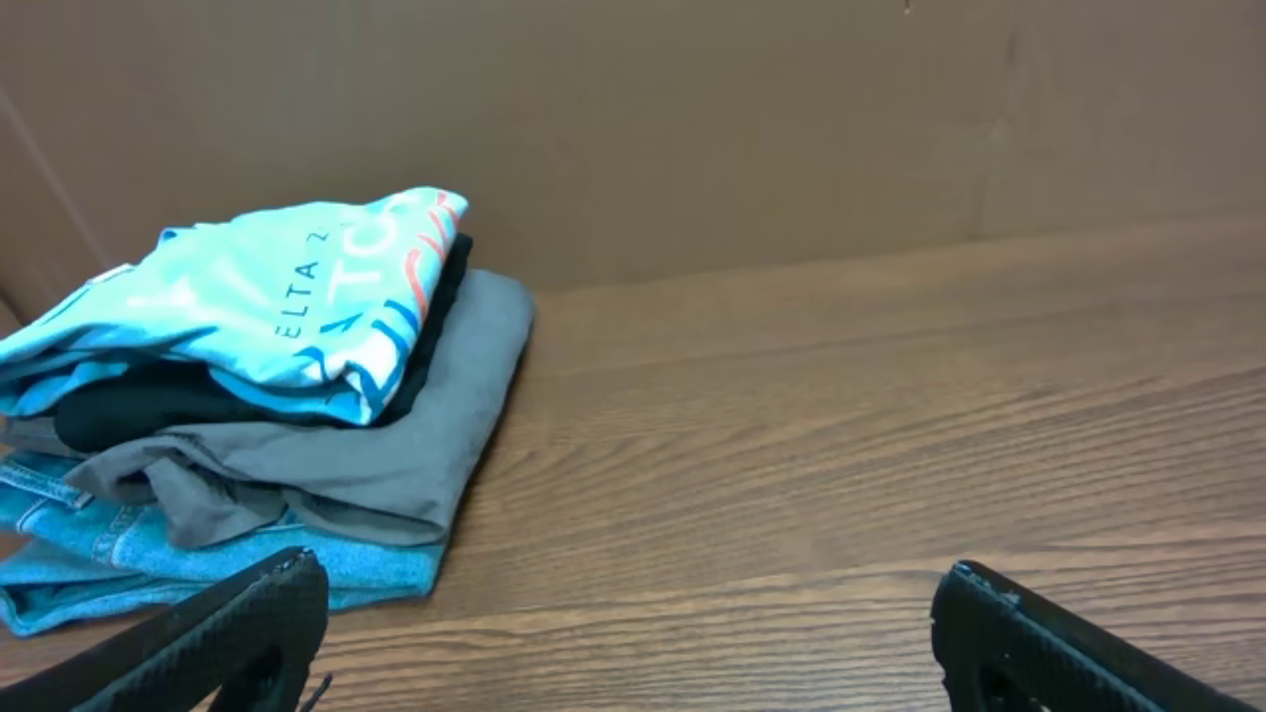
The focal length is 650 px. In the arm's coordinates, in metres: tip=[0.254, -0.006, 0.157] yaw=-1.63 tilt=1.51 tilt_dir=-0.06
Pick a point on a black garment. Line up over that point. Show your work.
Black garment: pixel (169, 394)
Spot straight below the gripper: below the picture
Gap right in the picture ~ -0.240 m
Gap up in the picture ~ 0.201 m
Picture right, in the arm's axes = (cos(yaw), sin(yaw)) = (cos(-1.63), sin(-1.63)) = (-0.059, -0.998)
Picture up, in the arm's axes = (-sin(yaw), cos(yaw)) = (0.998, -0.059)
Move = gap right * picture right + gap up * picture up = -0.240 * (-0.059, -0.998) + 0.201 * (0.998, -0.059) = (0.215, 0.228) m
New position = tip + move = (0.254, -0.006) + (0.215, 0.228) = (0.469, 0.222) m
Distance to move = sqrt(0.215**2 + 0.228**2) = 0.313 m
Lined up before moving (within 0.02 m)? 0.313 >= 0.02, so no
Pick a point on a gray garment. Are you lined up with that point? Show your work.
Gray garment: pixel (370, 483)
Spot straight below the gripper: below the picture
Gap right in the picture ~ -0.137 m
Gap up in the picture ~ 0.173 m
Picture right, in the arm's axes = (cos(yaw), sin(yaw)) = (cos(-1.63), sin(-1.63)) = (-0.059, -0.998)
Picture up, in the arm's axes = (-sin(yaw), cos(yaw)) = (0.998, -0.059)
Move = gap right * picture right + gap up * picture up = -0.137 * (-0.059, -0.998) + 0.173 * (0.998, -0.059) = (0.181, 0.127) m
New position = tip + move = (0.254, -0.006) + (0.181, 0.127) = (0.435, 0.121) m
Distance to move = sqrt(0.181**2 + 0.127**2) = 0.221 m
Lined up (within 0.02 m)? 0.221 >= 0.02, so no
